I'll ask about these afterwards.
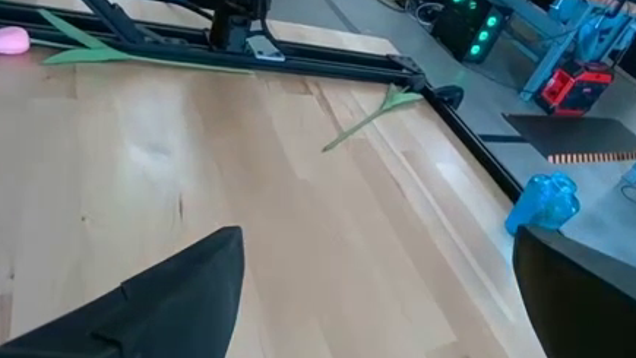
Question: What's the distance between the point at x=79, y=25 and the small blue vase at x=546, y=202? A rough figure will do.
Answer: 677 mm.

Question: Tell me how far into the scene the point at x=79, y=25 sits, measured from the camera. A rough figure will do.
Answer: 672 mm.

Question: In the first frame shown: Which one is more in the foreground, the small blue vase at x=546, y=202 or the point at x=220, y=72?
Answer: The small blue vase at x=546, y=202.

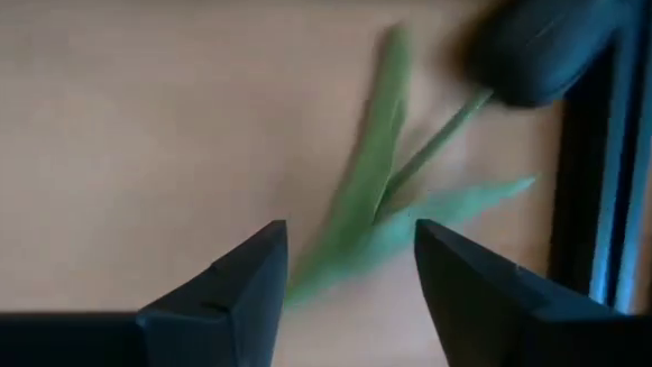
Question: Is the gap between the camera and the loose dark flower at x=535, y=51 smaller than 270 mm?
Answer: Yep.

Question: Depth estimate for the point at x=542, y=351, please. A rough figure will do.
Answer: 60 mm.

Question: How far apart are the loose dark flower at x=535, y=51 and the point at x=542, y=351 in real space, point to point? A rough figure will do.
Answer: 98 mm.

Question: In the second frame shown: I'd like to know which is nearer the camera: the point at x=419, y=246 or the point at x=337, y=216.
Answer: The point at x=419, y=246.

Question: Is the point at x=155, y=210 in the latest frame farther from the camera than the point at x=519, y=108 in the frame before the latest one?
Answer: Nope.

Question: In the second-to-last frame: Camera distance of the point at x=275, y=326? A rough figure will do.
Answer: 427 mm.

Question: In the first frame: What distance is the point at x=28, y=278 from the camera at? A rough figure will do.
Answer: 391 mm.

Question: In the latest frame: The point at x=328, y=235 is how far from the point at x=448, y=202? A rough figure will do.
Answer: 49 mm.

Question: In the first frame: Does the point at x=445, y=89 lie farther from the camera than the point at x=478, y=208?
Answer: Yep.

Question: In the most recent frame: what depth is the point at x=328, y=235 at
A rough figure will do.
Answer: 140 mm.

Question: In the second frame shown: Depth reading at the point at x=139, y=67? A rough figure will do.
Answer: 117 mm.

